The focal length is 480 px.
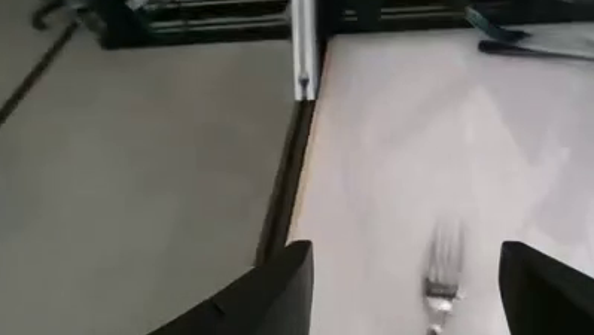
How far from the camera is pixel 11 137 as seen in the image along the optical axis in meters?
2.044

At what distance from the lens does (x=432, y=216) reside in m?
0.364

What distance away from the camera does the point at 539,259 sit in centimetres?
8.8

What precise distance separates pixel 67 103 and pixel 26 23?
2.929ft

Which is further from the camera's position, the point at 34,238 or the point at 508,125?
the point at 34,238

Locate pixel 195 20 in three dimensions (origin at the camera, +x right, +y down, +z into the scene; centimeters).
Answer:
(-12.0, -17.8, 61.0)

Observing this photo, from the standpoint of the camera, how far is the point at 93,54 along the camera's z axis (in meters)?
2.364

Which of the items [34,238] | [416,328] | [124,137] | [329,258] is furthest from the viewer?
[124,137]

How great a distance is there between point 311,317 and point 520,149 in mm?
223

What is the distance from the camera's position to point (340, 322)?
325 millimetres

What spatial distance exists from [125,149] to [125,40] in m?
1.276

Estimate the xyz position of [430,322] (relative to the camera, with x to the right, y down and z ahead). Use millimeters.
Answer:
(89, 103, 309)

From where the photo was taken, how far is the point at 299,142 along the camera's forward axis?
0.455m

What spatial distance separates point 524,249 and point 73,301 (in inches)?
60.32

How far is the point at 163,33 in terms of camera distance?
61.2 centimetres

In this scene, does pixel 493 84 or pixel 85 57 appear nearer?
pixel 493 84

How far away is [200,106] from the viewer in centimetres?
188.3

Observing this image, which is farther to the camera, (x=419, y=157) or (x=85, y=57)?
(x=85, y=57)

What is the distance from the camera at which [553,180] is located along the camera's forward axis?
0.361 m

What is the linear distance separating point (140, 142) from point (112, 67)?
591 mm

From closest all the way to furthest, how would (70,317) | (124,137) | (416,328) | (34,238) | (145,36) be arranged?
(416,328)
(145,36)
(70,317)
(34,238)
(124,137)

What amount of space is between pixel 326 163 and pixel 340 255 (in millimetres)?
97

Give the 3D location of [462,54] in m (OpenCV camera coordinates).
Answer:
(0.174, -0.119, 0.491)
